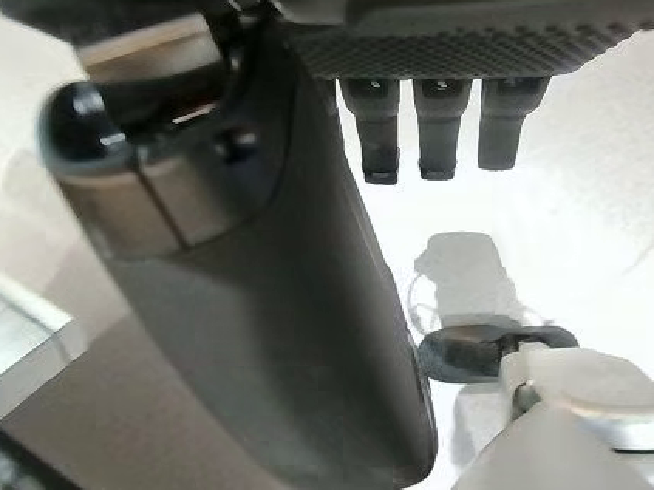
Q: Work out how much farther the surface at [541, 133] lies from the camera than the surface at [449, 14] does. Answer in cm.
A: 54.6 cm.
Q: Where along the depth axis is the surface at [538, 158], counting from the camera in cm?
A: 60.5 cm.
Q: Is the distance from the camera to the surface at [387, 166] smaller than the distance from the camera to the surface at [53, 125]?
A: No.
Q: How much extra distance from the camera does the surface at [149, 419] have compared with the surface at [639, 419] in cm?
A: 47.5 cm.
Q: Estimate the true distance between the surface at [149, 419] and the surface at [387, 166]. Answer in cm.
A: 64.9 cm.
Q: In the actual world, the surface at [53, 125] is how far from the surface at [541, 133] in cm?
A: 65.0 cm.
